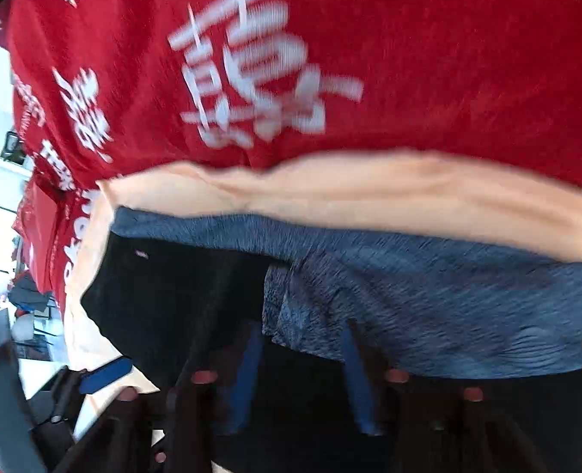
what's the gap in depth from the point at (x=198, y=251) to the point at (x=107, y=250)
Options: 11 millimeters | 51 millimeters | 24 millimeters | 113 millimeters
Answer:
113 millimeters
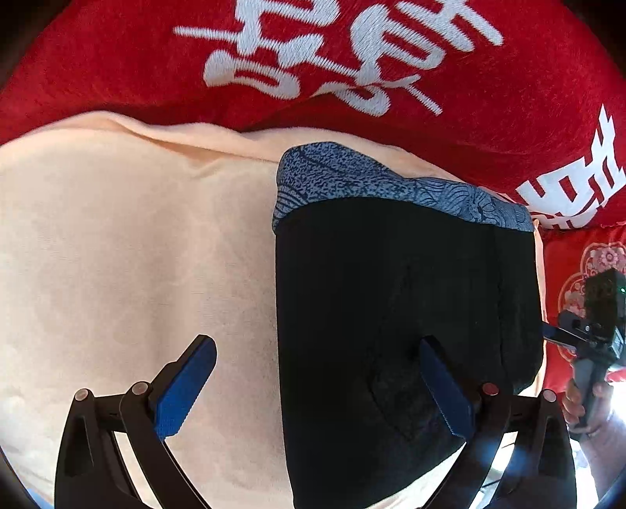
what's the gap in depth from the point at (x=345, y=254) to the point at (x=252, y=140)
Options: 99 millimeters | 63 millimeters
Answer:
63 millimeters
